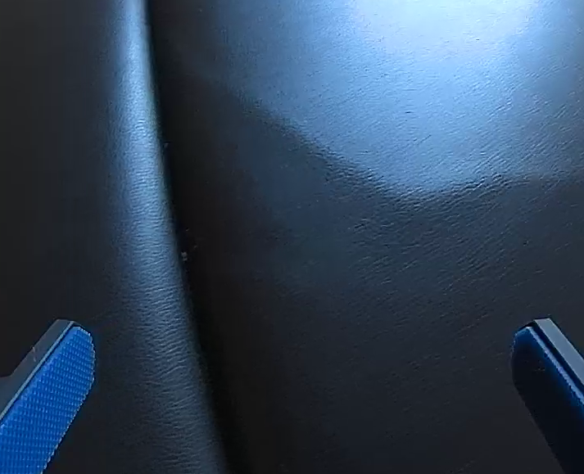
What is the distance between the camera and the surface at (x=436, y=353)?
7.0 inches.
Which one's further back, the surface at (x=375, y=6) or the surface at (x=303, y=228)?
The surface at (x=375, y=6).
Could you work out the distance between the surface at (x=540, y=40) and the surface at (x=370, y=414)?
9.0 inches.
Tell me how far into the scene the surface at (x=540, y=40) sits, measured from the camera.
10.0 inches.
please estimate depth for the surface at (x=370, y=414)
6.7 inches.
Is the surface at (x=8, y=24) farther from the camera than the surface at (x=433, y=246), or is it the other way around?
The surface at (x=8, y=24).
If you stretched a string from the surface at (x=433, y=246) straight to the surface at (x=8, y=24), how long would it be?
12.4 inches.
